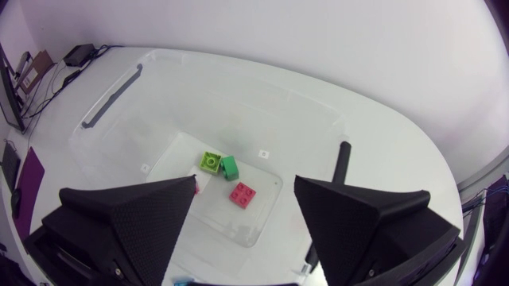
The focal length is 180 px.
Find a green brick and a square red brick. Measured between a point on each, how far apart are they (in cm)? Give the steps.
Green brick: pixel (211, 159), depth: about 30.0 cm
Square red brick: pixel (242, 194), depth: about 27.5 cm
Difference in the image plane: about 7.5 cm
Depth difference = 30.0 - 27.5 = 2.5 cm
Straight-line distance = sqrt(difference in the image plane^2 + depth difference^2) = sqrt(7.5^2 + 2.5^2) = 7.9 cm
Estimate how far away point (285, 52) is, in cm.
44.3
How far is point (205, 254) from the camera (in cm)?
23.7
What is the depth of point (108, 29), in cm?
50.1
